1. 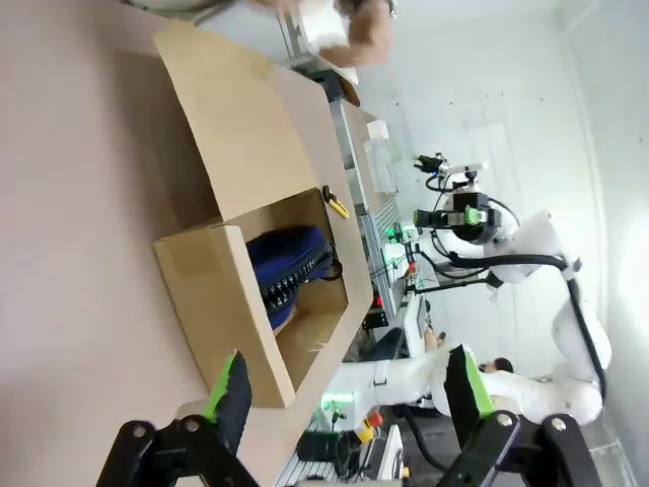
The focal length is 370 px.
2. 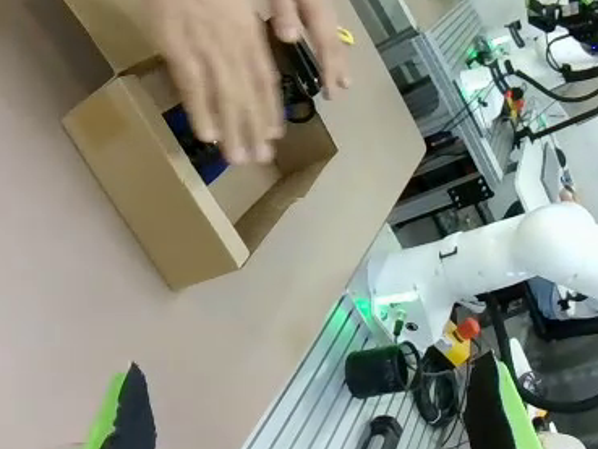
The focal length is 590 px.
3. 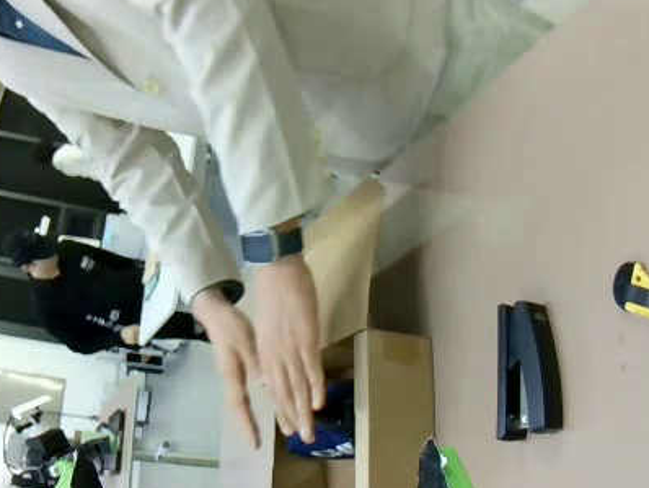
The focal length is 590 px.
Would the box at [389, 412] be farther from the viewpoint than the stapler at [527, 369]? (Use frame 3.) yep
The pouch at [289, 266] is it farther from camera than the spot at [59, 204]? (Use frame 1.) yep
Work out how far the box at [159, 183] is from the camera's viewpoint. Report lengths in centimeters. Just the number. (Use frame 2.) 45.4
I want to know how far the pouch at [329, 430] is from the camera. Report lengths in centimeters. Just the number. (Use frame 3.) 67.3
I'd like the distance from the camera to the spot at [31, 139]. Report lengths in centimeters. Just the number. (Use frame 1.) 20.5
